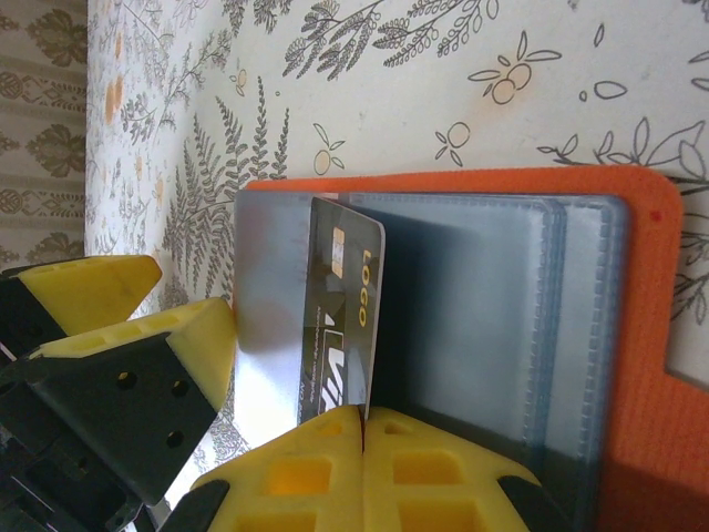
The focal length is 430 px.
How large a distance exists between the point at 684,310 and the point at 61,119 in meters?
0.691

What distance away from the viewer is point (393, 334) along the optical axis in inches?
3.96

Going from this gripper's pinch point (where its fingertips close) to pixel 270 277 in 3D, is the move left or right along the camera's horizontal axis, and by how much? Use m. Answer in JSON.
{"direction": "left", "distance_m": 0.031}

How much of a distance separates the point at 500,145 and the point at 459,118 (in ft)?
0.043

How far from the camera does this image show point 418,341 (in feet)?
0.309

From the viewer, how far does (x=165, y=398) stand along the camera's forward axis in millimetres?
138

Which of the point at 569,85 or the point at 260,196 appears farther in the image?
the point at 260,196

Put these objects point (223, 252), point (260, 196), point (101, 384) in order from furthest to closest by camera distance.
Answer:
point (223, 252) > point (260, 196) > point (101, 384)

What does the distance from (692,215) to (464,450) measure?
50 millimetres

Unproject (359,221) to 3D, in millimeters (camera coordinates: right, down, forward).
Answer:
(0, -10, 97)

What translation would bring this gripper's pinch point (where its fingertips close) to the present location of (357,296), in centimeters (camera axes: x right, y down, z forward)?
(-0.1, -2.9, 0.5)

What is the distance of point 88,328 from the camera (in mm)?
228

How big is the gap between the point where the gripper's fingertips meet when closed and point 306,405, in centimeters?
3.9

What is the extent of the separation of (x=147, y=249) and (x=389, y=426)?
0.267 m

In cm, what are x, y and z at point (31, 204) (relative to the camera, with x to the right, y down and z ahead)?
(-42.3, -7.9, 55.4)

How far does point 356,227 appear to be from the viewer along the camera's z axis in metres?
0.099

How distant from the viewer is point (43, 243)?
1.866 ft

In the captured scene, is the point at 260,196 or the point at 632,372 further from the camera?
the point at 260,196

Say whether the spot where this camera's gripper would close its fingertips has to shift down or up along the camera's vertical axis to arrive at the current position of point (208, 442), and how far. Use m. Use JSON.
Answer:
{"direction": "down", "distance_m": 0.052}

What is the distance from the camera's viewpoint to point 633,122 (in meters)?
0.068

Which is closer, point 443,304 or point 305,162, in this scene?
point 443,304

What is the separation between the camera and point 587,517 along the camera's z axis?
69mm

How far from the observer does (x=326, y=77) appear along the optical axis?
5.24 inches

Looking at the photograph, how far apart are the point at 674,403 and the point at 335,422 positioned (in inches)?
2.18

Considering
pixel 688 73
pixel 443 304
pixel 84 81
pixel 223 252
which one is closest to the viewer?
pixel 688 73

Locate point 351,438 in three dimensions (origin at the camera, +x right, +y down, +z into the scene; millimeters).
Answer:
(-1, 30, 76)
